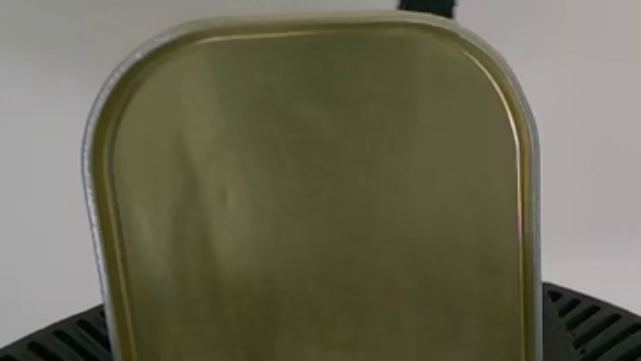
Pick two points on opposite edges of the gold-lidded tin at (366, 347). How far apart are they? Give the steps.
True span ≈ 5.3 cm
Opposite edges: (115, 353), (538, 343)
Span in the image = √((538 − 115)² + (353 − 343)²) = 423 px
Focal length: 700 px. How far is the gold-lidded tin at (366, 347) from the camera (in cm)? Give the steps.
Depth = focal length × true span ÷ span in the image = 700 × 5.3 ÷ 423 = 8.8 cm
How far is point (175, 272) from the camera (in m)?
0.084
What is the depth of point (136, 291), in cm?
8.3
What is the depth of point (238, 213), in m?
0.084
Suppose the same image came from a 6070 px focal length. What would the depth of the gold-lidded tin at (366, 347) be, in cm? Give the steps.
Depth = focal length × true span ÷ span in the image = 6070 × 5.3 ÷ 423 = 76.1 cm
